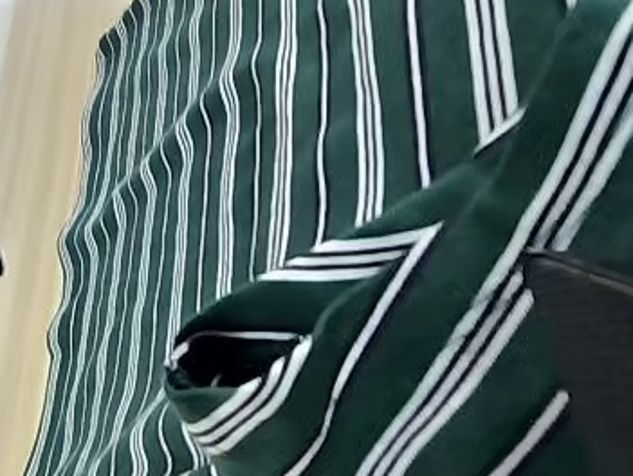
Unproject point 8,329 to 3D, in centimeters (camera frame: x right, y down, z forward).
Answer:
(-24.1, 7.2, 40.8)

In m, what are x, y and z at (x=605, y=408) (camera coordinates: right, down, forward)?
(0.036, 0.021, 0.075)

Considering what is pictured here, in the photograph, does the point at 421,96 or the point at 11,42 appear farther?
the point at 11,42

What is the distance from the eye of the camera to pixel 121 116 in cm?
30.7

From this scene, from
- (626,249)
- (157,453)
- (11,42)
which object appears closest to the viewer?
(626,249)

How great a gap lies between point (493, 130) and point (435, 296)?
41 millimetres

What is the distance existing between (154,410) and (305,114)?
0.399 ft

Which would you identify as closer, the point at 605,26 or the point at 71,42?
the point at 605,26

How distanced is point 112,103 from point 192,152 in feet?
0.423

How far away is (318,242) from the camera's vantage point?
0.524ft

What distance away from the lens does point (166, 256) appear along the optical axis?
23.0 cm

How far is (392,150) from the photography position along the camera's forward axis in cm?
14.7

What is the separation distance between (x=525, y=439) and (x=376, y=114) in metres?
0.088

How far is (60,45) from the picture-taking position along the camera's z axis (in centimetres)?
48.3

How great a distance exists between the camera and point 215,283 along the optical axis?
0.646ft

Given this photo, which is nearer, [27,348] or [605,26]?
[605,26]

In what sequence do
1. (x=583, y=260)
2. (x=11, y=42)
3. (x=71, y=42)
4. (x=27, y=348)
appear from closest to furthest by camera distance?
(x=583, y=260) < (x=27, y=348) < (x=71, y=42) < (x=11, y=42)

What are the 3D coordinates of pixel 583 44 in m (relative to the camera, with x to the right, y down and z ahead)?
(0.049, -0.036, 0.106)

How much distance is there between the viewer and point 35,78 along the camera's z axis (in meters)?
0.544

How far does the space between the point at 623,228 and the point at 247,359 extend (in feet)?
0.277

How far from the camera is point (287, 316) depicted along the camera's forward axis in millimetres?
134

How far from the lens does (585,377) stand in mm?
79

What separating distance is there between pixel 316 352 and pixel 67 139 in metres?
0.348
